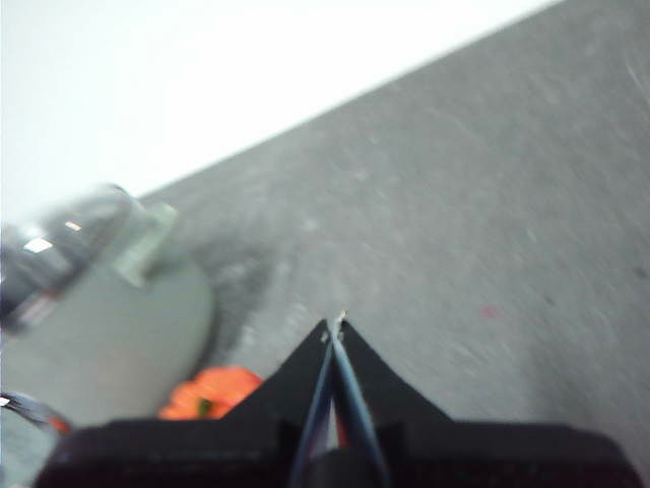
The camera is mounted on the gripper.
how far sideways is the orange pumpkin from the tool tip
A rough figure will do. Left: 3 in.
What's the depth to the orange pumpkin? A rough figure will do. 11 in.
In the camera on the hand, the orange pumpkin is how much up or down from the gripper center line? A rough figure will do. Down: 5 in.
